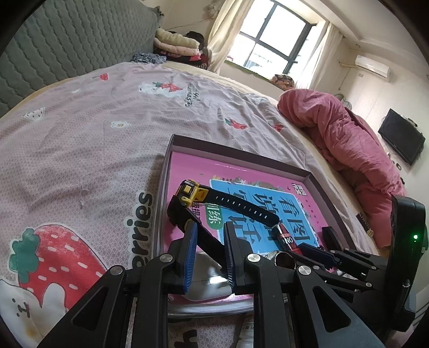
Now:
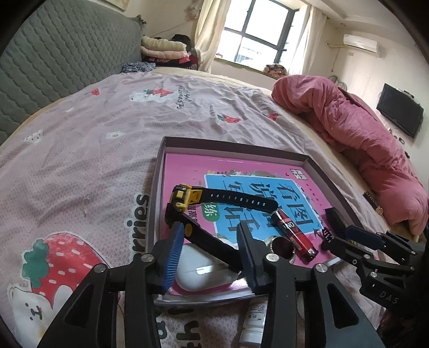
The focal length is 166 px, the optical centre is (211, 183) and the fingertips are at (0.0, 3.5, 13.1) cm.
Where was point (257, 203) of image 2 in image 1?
[259, 214]
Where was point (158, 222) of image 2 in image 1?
[161, 225]
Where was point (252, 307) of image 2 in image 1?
[250, 319]
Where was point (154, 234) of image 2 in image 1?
[158, 236]
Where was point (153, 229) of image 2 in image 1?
[157, 231]
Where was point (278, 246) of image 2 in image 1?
[281, 262]
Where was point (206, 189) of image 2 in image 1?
[212, 190]
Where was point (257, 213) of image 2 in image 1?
[259, 225]
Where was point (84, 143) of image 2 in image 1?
[87, 129]
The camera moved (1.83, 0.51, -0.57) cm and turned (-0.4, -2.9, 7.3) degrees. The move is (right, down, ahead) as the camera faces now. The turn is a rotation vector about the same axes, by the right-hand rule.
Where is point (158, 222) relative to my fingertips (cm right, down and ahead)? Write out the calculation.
Same point in image 1: (161, 225)
Lens distortion: small
Corrected for the turn = (161, 225) rotated by (0.4, 2.9, -7.3) degrees = (176, 229)
Shift in x = 176 - 158 = 18 px
Pixels from centre = 176 - 211 = -35 px
Depth = (focal length × move right - pixels from centre × move ahead) / shift = (166 × 1.83 - (-35) × (-0.57)) / 18 = (303.78 - 19.95) / 18 = 283.83 / 18 = 15.8 cm
Right of the camera ≈ -5.4 cm
Down from the camera ≈ 3.9 cm
From the fingertips = (right, down, depth) - fingertips = (-5.4, 3.9, 15.8) - (0.0, 3.5, 13.1) = (-5.4, 0.4, 2.7) cm
Would the fingertips close on that exact spot? no
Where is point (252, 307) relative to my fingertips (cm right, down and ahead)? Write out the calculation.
Same point in image 1: (250, 319)
Lens distortion: too large to triangulate
Depth by eye ≈ 11.1 cm
Right of the camera ≈ 3.6 cm
Down from the camera ≈ 10.8 cm
From the fingertips = (right, down, depth) - fingertips = (3.6, 10.8, 11.1) - (0.0, 3.5, 13.1) = (3.6, 7.3, -2.0) cm
Would the fingertips close on that exact spot? no
